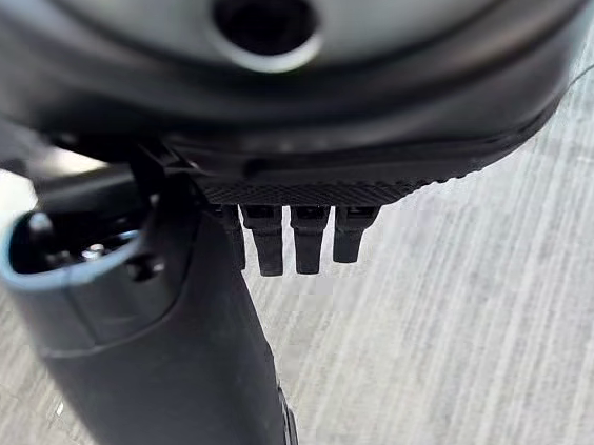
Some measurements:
Let me check the distance from pixel x=189, y=187 to pixel x=130, y=390. Answer in cm. Leave out the unit. 3.8
Find the depth of pixel x=546, y=189. Answer in cm. Leave out the unit. 60.1
When you look at this photo, can you tell me which of the two, pixel x=580, y=205 or pixel x=252, y=312, is positioned farther away from the camera that took it? pixel x=580, y=205
Depth to pixel x=130, y=390, please. Answer in cm. Leave out the unit. 5.5
Tell me the distance between pixel x=211, y=439 and pixel x=252, y=312. Answer in cm. Leave out the unit. 2.8
Depth of pixel x=580, y=116 from the viewer (cm)? Leave out the unit. 64.4
Looking at this photo, what's the depth of pixel x=211, y=439 (cm)? Leave out the unit. 6.7
How far from the camera would you say pixel x=189, y=187 is (cm)? Leave out the unit. 6.4
